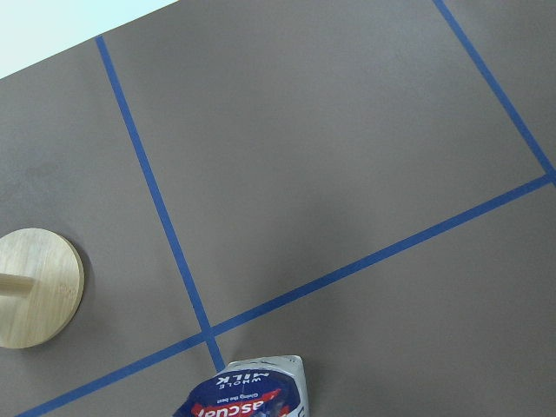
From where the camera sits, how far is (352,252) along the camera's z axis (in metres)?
0.426

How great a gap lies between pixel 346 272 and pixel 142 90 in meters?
0.326

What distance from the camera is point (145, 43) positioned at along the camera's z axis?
510 mm

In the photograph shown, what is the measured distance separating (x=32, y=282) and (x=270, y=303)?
0.258 metres

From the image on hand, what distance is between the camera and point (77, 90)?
0.501 m

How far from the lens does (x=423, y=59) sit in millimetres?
472

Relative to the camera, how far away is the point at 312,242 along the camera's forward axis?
43.2 centimetres

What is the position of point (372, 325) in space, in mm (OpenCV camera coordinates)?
(95, 115, 408)

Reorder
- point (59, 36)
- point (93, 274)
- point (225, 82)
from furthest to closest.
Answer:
1. point (59, 36)
2. point (225, 82)
3. point (93, 274)

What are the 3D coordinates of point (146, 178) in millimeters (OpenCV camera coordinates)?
(-152, -37, 466)

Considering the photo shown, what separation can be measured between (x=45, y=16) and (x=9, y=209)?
27.2 centimetres

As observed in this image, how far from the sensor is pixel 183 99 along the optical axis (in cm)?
48.6

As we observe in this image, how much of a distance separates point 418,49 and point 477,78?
7.5 cm

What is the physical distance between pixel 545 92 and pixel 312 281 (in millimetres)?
335

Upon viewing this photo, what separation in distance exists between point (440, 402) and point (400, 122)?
293mm

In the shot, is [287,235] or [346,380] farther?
[287,235]

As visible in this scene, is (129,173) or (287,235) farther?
(129,173)

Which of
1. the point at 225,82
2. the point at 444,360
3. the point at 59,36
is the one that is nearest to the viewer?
the point at 444,360

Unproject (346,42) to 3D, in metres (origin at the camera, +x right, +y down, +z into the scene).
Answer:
(0.081, -0.203, 0.486)

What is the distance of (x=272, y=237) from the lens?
43.7 cm

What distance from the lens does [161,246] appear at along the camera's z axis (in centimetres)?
44.6

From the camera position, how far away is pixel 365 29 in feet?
1.601
